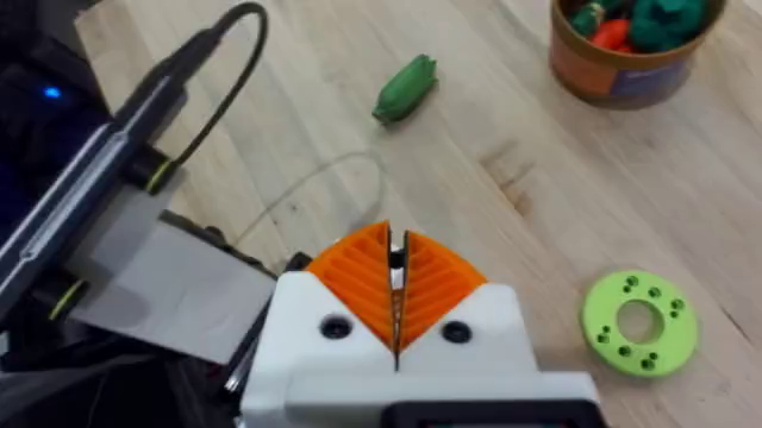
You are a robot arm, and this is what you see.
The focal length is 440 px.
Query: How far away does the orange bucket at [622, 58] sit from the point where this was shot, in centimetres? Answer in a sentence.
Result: I'd estimate 36.9 centimetres.
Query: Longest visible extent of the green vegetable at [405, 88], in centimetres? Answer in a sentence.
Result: That's around 9.1 centimetres.
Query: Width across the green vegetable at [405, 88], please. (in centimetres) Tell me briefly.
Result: About 4.3 centimetres, judging by the image.
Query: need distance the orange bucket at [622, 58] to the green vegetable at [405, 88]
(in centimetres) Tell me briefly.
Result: ~20.9 centimetres
